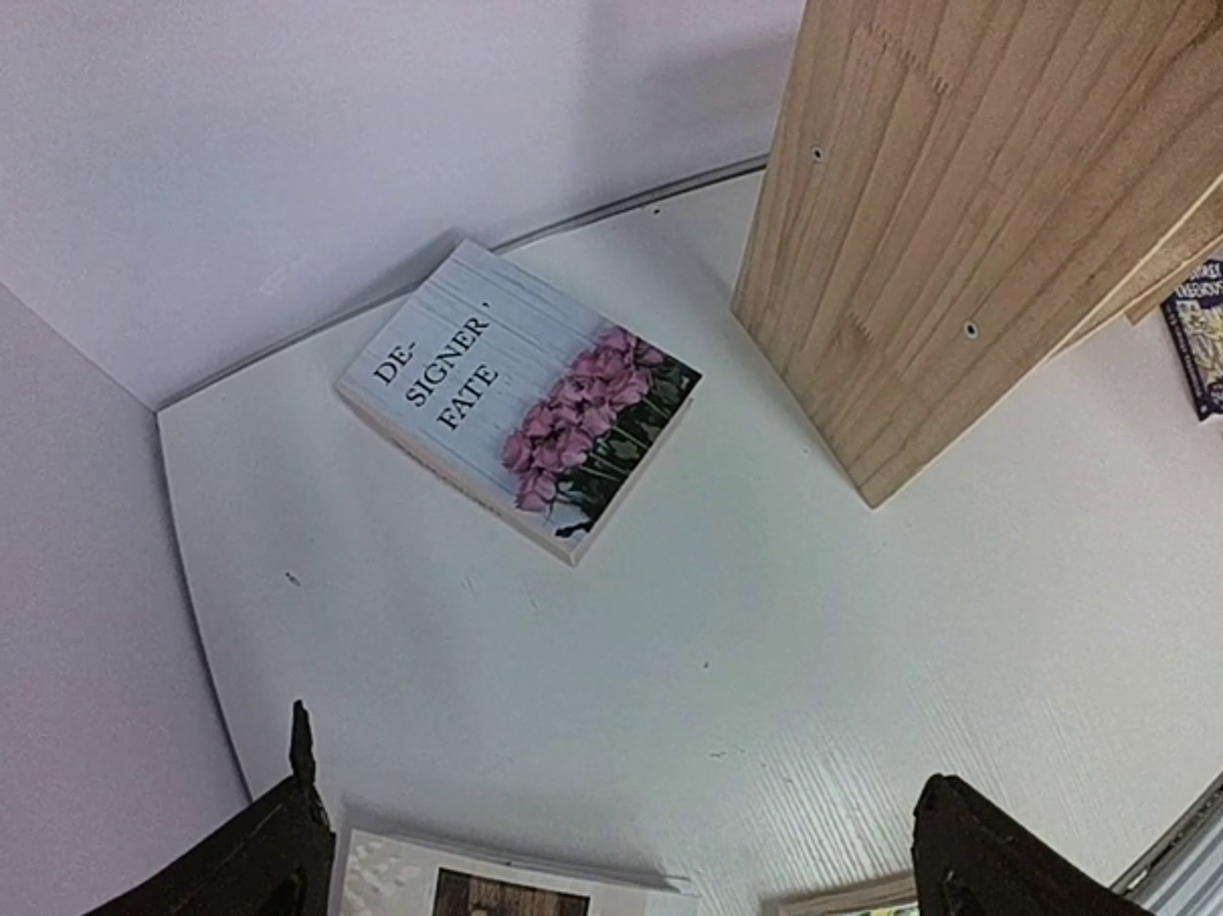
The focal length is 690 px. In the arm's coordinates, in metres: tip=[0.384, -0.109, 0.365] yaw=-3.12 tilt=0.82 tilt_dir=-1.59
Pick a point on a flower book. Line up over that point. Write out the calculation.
Flower book: at (536, 403)
Where the gripper would land: (606, 756)
Offset right in the picture ≈ -0.050 m
Offset up in the picture ≈ 0.233 m
Picture right, in the arm's axes = (cos(yaw), sin(yaw)) = (cos(-3.12), sin(-3.12)) = (-1.000, -0.022)
Picture up, in the arm's axes = (-sin(yaw), cos(yaw)) = (0.022, -1.000)
Move = offset right * picture right + offset up * picture up = -0.050 * (-1.000, -0.022) + 0.233 * (0.022, -1.000) = (0.055, -0.232) m
Target = tip + move = (0.384, -0.109) + (0.055, -0.232) = (0.439, -0.341) m
Length of the move = sqrt(0.055^2 + (-0.232)^2) = 0.238 m
Already lined up (within 0.02 m)? 0.238 >= 0.02, so no
